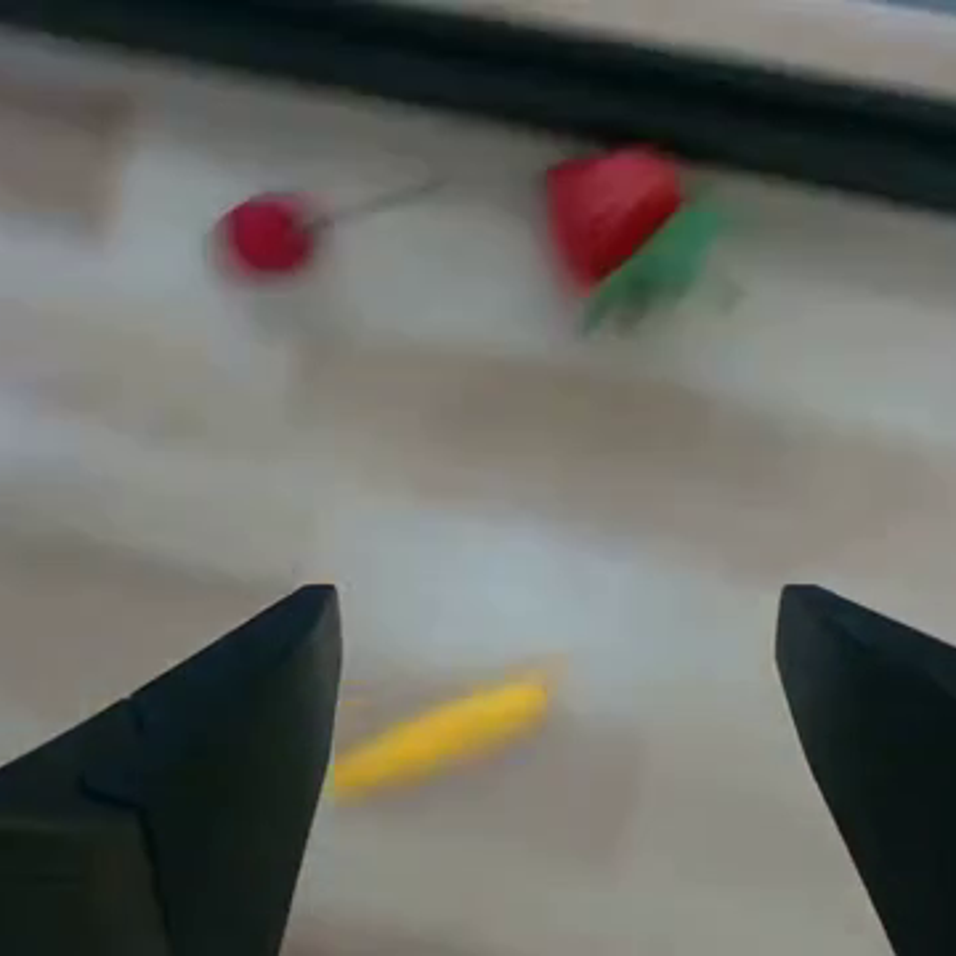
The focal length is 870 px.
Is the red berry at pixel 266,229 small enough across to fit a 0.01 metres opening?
nope
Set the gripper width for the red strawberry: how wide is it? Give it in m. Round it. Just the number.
0.03
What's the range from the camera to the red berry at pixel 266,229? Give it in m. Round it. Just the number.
0.21
